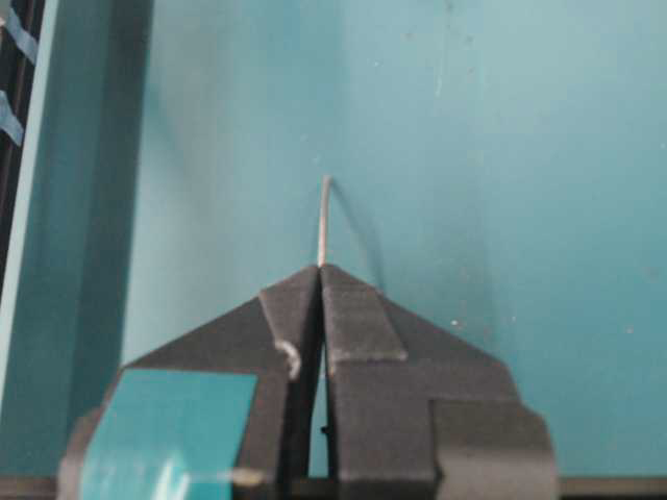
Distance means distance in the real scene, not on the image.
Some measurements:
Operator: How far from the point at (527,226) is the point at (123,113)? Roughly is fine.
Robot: ~13 centimeters.
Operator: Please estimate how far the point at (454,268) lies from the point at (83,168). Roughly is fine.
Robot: ~12 centimeters.
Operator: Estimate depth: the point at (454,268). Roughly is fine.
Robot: ~20 centimeters.
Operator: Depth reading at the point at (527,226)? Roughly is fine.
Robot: ~20 centimeters.
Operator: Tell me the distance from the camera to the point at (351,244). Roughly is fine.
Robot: ~20 centimeters.
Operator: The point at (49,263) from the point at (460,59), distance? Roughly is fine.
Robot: ~14 centimeters.
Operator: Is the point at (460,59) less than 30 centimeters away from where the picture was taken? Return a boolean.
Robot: True
